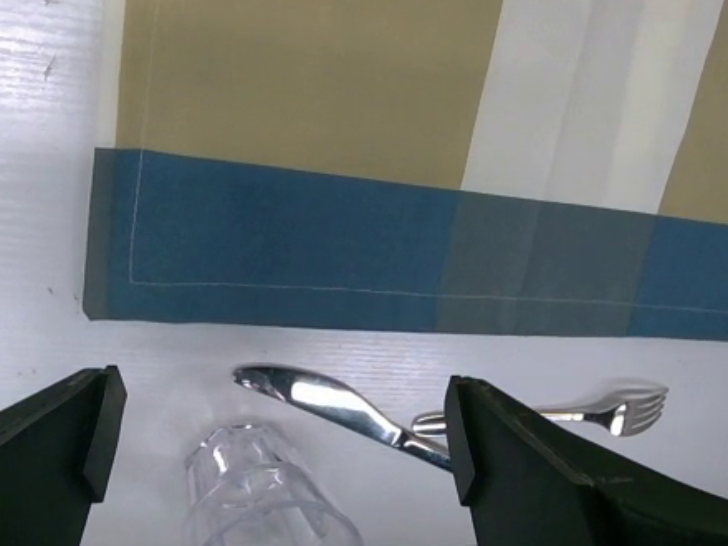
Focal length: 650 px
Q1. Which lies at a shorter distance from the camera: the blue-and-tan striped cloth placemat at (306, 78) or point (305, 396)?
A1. blue-and-tan striped cloth placemat at (306, 78)

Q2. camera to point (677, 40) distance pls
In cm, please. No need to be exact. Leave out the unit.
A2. 38

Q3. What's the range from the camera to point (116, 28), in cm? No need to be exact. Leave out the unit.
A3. 27

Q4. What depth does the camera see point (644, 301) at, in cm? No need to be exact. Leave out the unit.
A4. 43

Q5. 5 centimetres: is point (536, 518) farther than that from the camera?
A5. yes

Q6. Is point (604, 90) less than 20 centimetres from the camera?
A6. no

